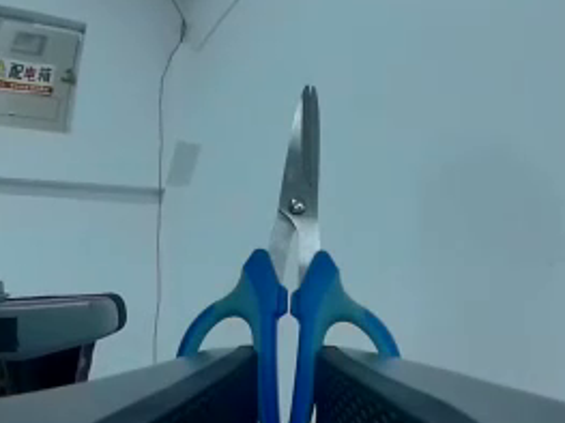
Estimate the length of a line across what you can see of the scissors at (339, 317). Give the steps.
True size: about 6.0 cm
Edge pixels: (244, 273), (394, 342)
Apparent size = sqrt((394 - 244)^2 + (342 - 273)^2) = 165 px
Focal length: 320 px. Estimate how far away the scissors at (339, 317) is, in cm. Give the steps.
Distance = focal length * true size / apparent size = 320 * 6.0 / 165 = 11.6 cm
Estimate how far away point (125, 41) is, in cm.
134.4
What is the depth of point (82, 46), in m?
1.215
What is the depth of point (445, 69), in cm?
55.4
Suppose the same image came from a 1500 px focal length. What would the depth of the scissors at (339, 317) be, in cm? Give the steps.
Distance = focal length * true size / apparent size = 1500 * 6.0 / 165 = 54.5 cm
